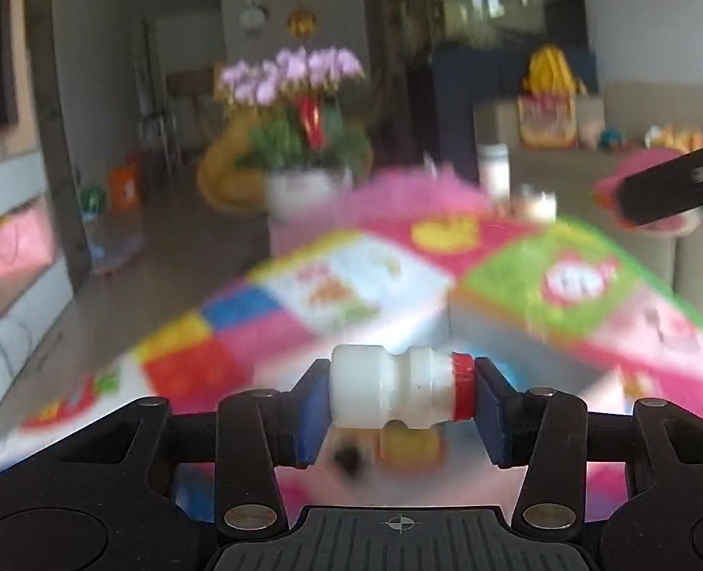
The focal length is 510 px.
The estimated depth of the colourful play mat at pixel (635, 315) from the camera is 0.51m.
Seen from the camera, the red cap at pixel (464, 387) lies at a depth of 0.13m.
Relative to the camera, the surface at (70, 303) sits at a depth of 2.17m.
The depth of the surface at (166, 110) is 5.38m.
